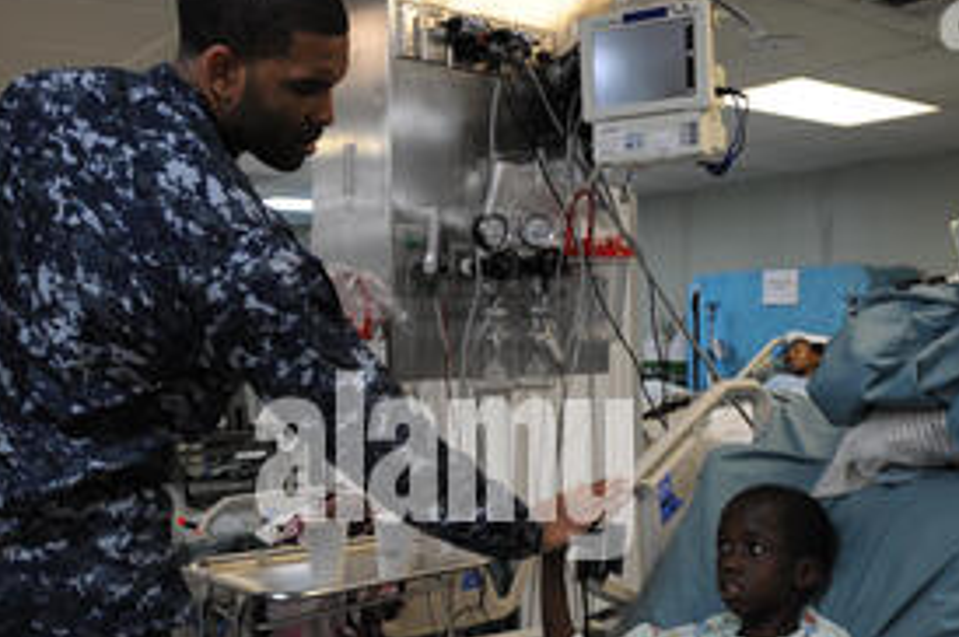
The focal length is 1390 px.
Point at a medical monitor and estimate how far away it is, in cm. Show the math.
Location: (649, 61)
Endpoints: (582, 85), (712, 40)
Size in the image = sqrt((712 - 582)^2 + (85 - 40)^2) = 138 px
Real size ≈ 27.6 cm
Distance from the camera = focal length * real size / size in the image = 1390 * 27.6 / 138 = 278.0 cm
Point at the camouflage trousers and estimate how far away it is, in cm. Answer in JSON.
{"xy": [19, 631], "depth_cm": 175.4}
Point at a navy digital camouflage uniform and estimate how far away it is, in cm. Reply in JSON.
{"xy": [92, 379], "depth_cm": 167.5}
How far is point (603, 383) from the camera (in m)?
3.406
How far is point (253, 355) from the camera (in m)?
1.657
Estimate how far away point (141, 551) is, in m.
1.777
